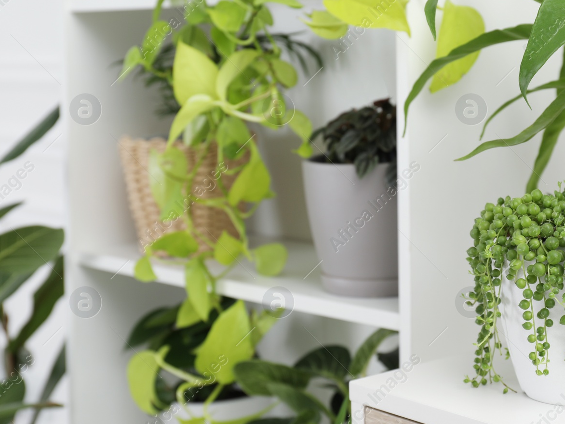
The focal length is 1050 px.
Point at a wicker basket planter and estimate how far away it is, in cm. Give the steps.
Pixel: (147, 203)
Opposite edges: (118, 150), (237, 234)
Size in the image = sqrt((237 - 118)^2 + (234 - 150)^2) = 146 px
Physical size ≈ 18.4 cm
Distance = focal length * physical size / size in the image = 1050 * 18.4 / 146 = 132.3 cm
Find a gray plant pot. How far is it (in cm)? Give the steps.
Pixel: (352, 228)
Opposite edges: (333, 163), (372, 296)
Size in the image = sqrt((372 - 333)^2 + (296 - 163)^2) = 139 px
Physical size ≈ 15.0 cm
Distance = focal length * physical size / size in the image = 1050 * 15.0 / 139 = 113.3 cm
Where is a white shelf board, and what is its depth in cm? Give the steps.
Pixel: (259, 285)
Opposite edges: (81, 255), (398, 308)
Size in the image = sqrt((398 - 81)^2 + (308 - 255)^2) = 321 px
Physical size ≈ 37.5 cm
Distance = focal length * physical size / size in the image = 1050 * 37.5 / 321 = 122.7 cm
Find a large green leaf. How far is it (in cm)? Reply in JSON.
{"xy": [553, 110], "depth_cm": 86.3}
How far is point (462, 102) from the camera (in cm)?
107.5
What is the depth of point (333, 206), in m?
1.141
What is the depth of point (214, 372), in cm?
123.4
